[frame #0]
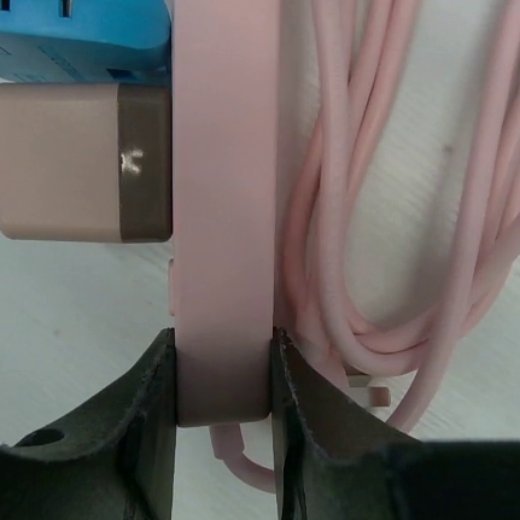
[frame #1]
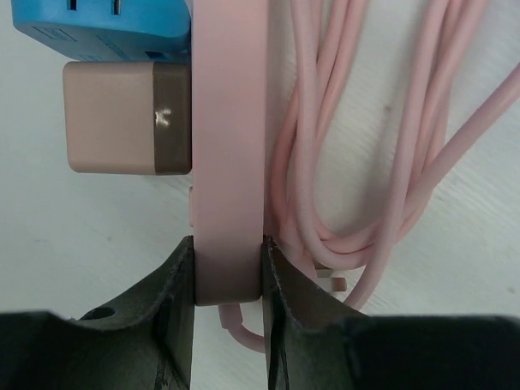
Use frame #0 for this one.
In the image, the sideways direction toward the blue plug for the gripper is left.
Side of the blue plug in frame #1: left.
